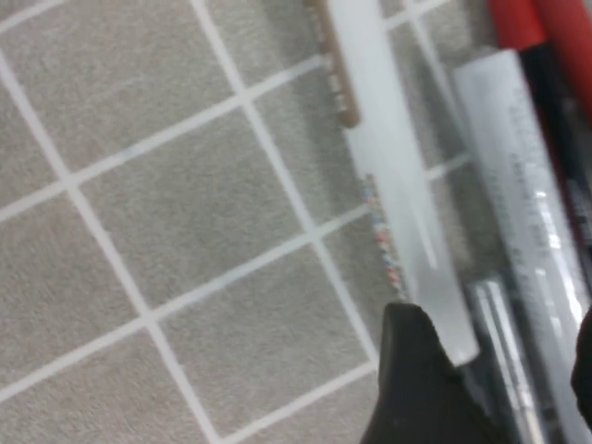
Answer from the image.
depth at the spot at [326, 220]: 0.145 m
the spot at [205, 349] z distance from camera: 0.145 m
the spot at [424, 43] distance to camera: 0.143 m
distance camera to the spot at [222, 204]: 0.143 m
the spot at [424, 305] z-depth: 0.134 m
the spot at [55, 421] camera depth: 0.143 m
